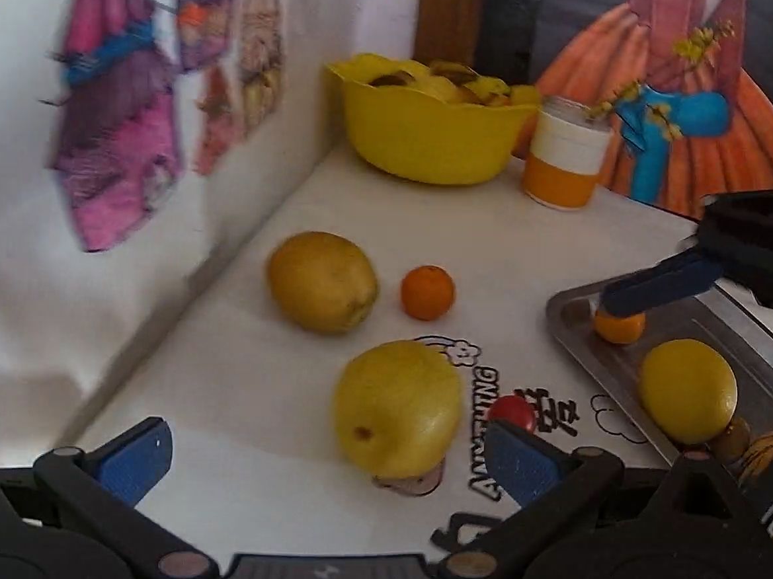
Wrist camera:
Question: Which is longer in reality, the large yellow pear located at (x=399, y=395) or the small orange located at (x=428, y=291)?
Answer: the large yellow pear

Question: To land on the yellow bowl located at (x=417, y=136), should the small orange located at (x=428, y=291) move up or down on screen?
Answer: up

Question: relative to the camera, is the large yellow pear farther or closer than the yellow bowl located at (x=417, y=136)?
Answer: closer

